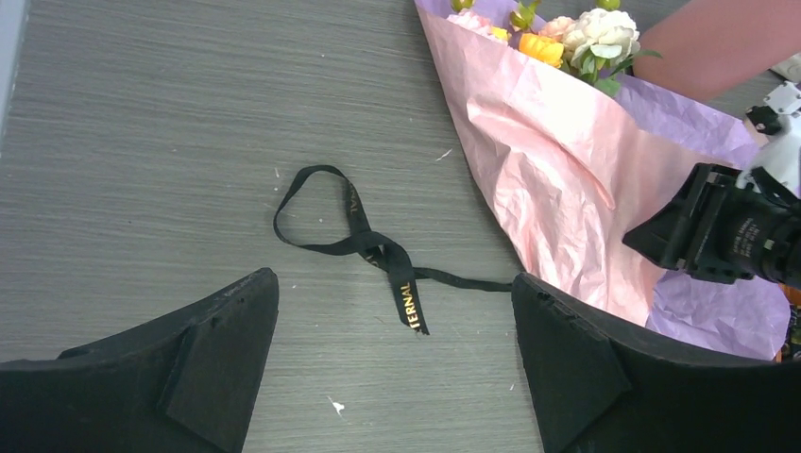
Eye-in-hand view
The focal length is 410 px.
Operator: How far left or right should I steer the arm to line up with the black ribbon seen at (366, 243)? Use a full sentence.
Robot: The lateral move that lines the hand up with the black ribbon seen at (366, 243) is 0.033m left.
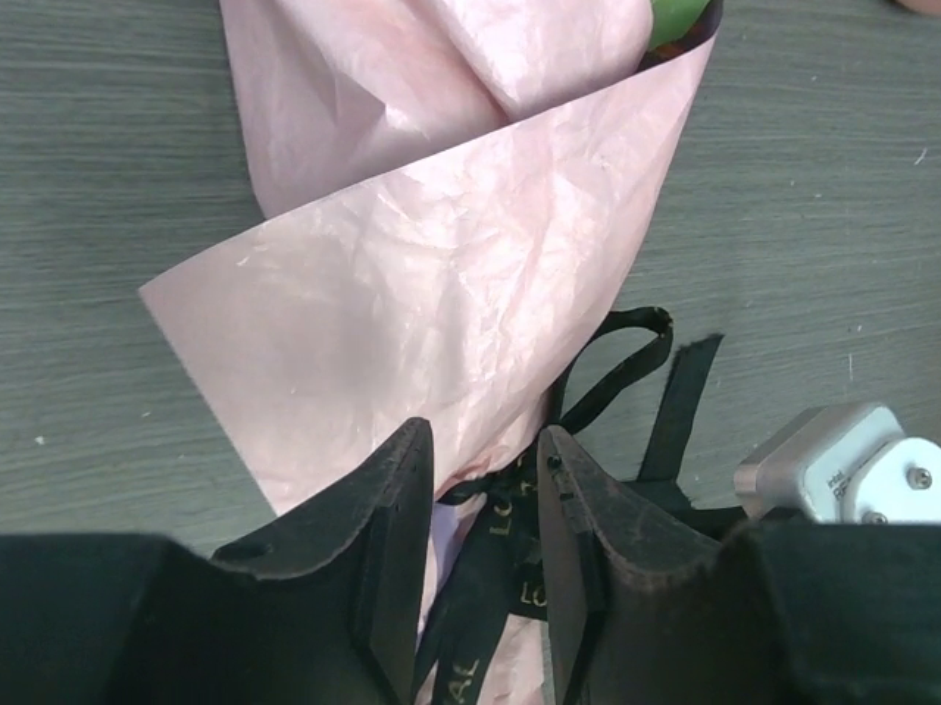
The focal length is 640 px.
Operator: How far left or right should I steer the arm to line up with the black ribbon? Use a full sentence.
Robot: The lateral move that lines the hand up with the black ribbon is 0.003m right.
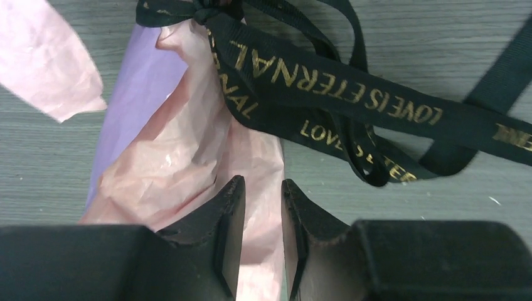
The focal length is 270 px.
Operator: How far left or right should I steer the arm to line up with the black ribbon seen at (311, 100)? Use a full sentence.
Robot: The lateral move that lines the hand up with the black ribbon seen at (311, 100) is 0.021m right.
